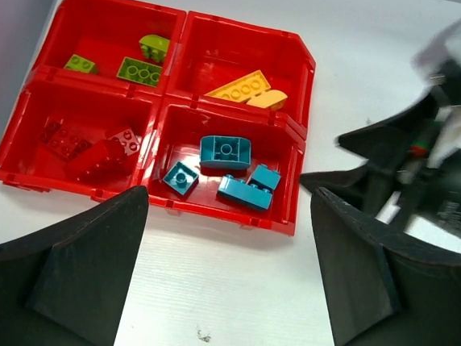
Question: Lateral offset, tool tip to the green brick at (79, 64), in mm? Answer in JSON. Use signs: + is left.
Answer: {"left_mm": 203}

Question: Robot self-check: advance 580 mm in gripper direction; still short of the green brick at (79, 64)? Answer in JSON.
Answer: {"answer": false}

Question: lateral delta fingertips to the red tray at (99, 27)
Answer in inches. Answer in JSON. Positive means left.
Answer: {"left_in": 7}

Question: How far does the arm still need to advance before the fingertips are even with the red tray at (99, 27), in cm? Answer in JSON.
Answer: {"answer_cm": 32}

